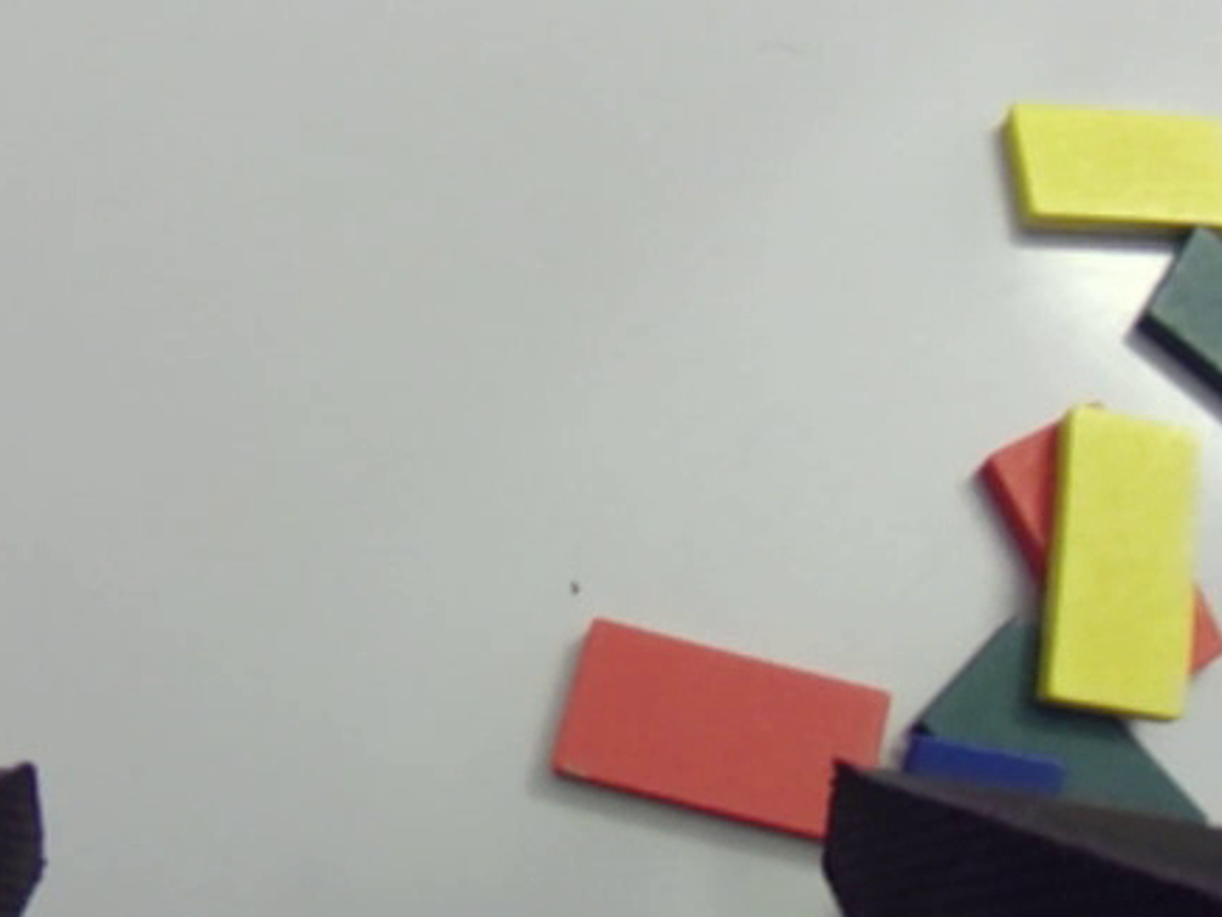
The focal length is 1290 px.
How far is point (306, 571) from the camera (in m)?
0.181
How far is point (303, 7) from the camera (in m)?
0.214
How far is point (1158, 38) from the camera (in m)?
0.194
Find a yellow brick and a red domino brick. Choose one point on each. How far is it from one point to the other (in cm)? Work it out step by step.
Yellow brick: at (1124, 458), depth ≈ 15.9 cm
Red domino brick: at (698, 726), depth ≈ 16.3 cm
Gap in the image plane ≈ 7.1 cm
Depth gap = 16.3 - 15.9 = 0.4 cm
Distance = √(gap in the image plane² + depth gap²) = √(7.1² + 0.4²) = 7.1 cm
